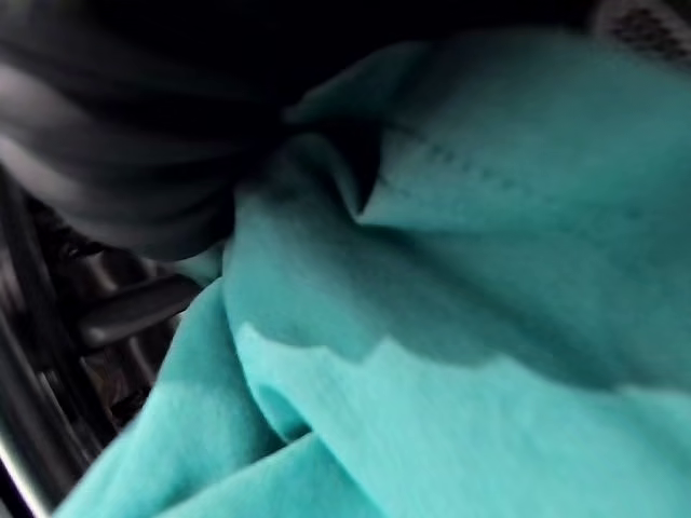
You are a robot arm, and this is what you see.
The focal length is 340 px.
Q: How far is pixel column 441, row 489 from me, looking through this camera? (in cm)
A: It's 7.6 centimetres away.
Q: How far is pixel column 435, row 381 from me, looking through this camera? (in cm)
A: It's 8.2 centimetres away.
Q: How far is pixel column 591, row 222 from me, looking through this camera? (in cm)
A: It's 8.1 centimetres away.
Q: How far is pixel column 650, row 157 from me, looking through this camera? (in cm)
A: It's 7.4 centimetres away.
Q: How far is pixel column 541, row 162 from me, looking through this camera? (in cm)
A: It's 8.2 centimetres away.
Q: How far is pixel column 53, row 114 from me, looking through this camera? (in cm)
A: It's 7.6 centimetres away.
